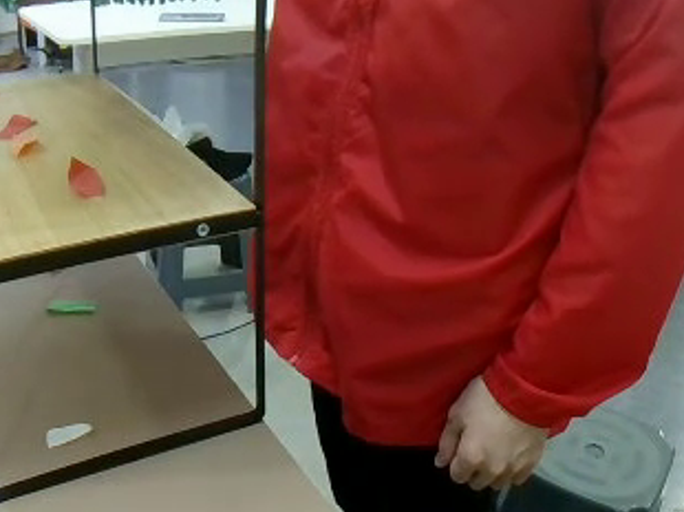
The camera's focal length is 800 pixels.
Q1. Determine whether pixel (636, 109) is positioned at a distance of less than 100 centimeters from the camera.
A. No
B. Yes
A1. B.

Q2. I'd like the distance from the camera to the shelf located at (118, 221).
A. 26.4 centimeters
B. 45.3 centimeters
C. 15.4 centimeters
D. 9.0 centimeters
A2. B.

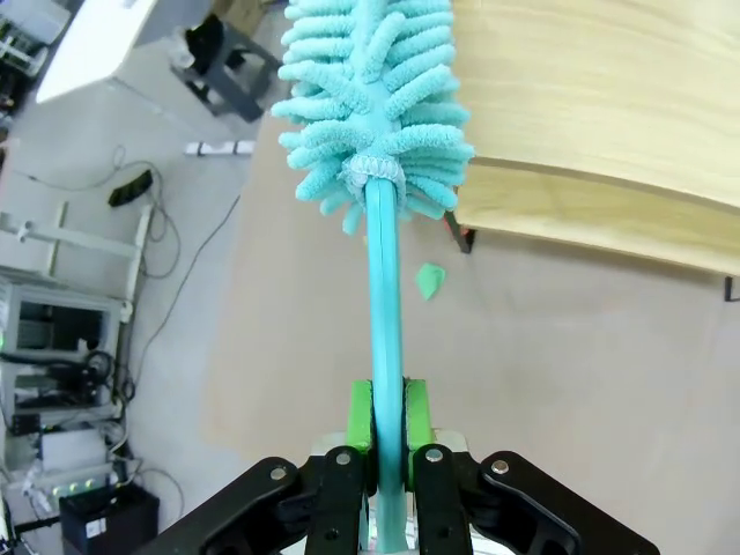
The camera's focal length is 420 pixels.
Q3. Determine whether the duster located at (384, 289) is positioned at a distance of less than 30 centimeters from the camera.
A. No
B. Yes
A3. B.

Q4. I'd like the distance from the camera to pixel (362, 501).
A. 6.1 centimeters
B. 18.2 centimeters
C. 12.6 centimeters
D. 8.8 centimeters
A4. D.

